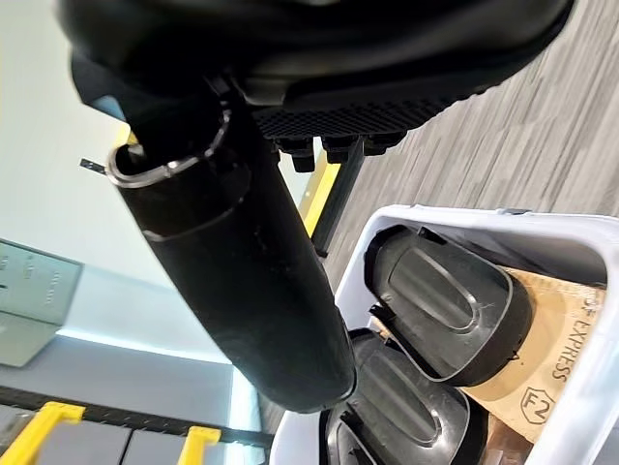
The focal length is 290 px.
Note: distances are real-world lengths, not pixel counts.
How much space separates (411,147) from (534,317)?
131.8cm

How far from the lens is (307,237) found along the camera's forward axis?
0.218ft

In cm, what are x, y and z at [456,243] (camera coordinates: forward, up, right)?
(34.6, -0.3, 17.7)

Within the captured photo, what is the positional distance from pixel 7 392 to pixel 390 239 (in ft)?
3.705

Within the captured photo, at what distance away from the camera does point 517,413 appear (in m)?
0.250

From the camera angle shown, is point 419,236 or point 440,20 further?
point 419,236

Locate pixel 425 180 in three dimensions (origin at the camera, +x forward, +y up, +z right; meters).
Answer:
(1.231, 0.254, 0.493)

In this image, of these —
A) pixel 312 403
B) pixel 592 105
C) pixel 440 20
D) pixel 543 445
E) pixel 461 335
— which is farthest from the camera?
pixel 592 105

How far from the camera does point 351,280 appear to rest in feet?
1.771

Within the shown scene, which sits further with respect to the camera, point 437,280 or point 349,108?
point 437,280

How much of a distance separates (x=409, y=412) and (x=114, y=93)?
421 millimetres

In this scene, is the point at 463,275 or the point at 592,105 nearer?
the point at 463,275

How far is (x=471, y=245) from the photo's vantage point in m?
0.356

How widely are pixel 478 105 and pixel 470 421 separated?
3.779 ft

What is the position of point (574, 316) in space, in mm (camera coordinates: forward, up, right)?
(237, -62, 219)

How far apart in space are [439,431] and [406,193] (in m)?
1.125

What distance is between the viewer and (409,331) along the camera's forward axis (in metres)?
0.363

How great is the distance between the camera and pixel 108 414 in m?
0.833

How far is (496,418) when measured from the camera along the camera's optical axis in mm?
281

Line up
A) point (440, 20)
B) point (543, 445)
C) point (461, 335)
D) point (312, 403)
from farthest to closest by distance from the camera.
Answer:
point (461, 335), point (543, 445), point (312, 403), point (440, 20)

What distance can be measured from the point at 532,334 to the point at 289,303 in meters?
0.293

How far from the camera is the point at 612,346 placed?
0.542 ft

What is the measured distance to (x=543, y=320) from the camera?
257mm
